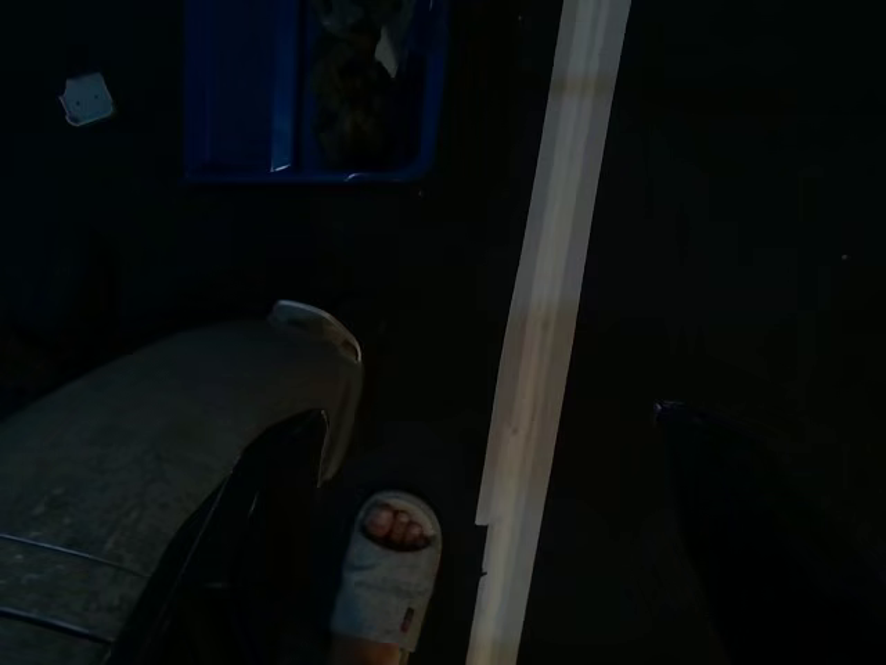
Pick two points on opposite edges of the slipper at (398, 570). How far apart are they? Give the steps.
Actual span ~ 9.7 cm
Endpoints: (346, 557), (434, 579)
Apparent span = sqrt((434 - 346)**2 + (579 - 557)**2) = 91 px
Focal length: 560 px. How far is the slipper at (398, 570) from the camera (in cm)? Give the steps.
Depth = focal length * actual span / apparent span = 560 * 9.7 / 91 = 59.7 cm
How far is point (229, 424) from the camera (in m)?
0.128
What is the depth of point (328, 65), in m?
0.481
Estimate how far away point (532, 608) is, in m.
0.614
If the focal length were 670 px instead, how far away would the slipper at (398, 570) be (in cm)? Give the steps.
Depth = focal length * actual span / apparent span = 670 * 9.7 / 91 = 71.4 cm
